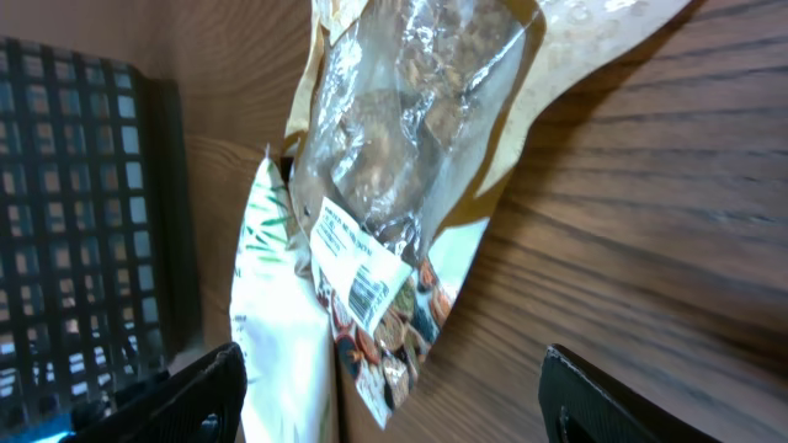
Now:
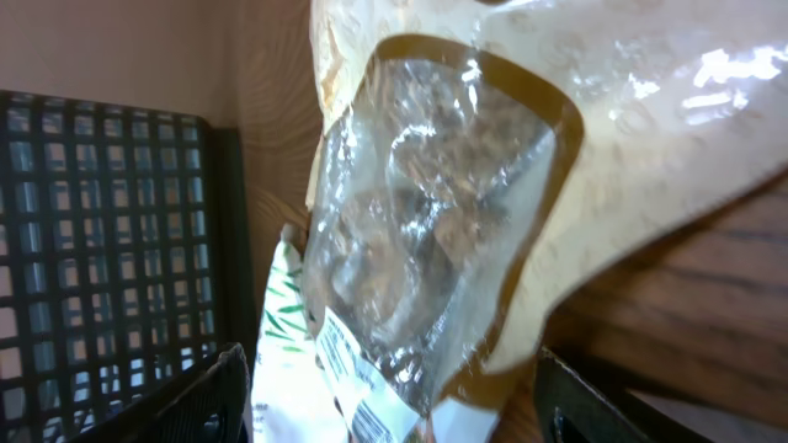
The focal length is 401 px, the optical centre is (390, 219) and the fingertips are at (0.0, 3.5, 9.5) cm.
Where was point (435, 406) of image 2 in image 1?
[431, 245]
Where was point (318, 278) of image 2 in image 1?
[315, 176]
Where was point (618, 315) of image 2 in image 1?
[561, 160]
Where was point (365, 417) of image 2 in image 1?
[364, 279]
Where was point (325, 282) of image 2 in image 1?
[323, 178]
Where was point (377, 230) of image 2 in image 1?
[375, 124]
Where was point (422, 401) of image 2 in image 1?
[413, 255]
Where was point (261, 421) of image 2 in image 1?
[240, 331]
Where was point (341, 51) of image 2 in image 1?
out of view
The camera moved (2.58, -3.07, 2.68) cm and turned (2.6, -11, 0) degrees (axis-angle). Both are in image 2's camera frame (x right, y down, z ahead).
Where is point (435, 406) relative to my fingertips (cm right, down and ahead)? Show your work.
In image 1: (431, 245)
Lens distortion: small
Without the rotation = (431, 245) rotated by (-2.6, 11, 0) degrees = (512, 265)
Parallax in y = 265 - 406 = -141 px
Pixels from centre = 265 - 219 = 46 px
Depth = (focal length * move down - pixels from centre * move ahead) / parallax = (401 * (-3.07) - 46 * 2.68) / (-141) = (-1231.07 - 123.28) / (-141) = -1354.35 / (-141) = 9.6 cm
Right of the camera = (x - centre x) * depth / focal length = (435 - 390) * 9.6 / 401 = 1.1 cm
Down from the camera = (y - centre y) * depth / focal length = (406 - 219) * 9.6 / 401 = 4.5 cm
From the fingertips = (right, down, depth) - fingertips = (1.1, 4.5, 9.6) - (0.0, 3.5, 9.5) = (1.1, 1.0, 0.1) cm
Between the fingers? yes
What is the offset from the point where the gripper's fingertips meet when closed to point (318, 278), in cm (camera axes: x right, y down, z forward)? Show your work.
In image 1: (315, 176)
Lens distortion: small
Without the rotation = (315, 176) rotated by (-2.6, 11, 0) degrees = (393, 195)
Parallax in y = 195 - 278 = -83 px
Pixels from centre = 195 - 219 = -24 px
Depth = (focal length * move down - pixels from centre * move ahead) / parallax = (401 * (-3.07) - (-24) * 2.68) / (-83) = (-1231.07 - (-64.32)) / (-83) = -1166.75 / (-83) = 14.1 cm
Right of the camera = (x - centre x) * depth / focal length = (318 - 390) * 14.1 / 401 = -2.5 cm
Down from the camera = (y - centre y) * depth / focal length = (278 - 219) * 14.1 / 401 = 2.1 cm
From the fingertips = (right, down, depth) - fingertips = (-2.5, 2.1, 14.1) - (0.0, 3.5, 9.5) = (-2.5, -1.4, 4.6) cm
Between the fingers? no
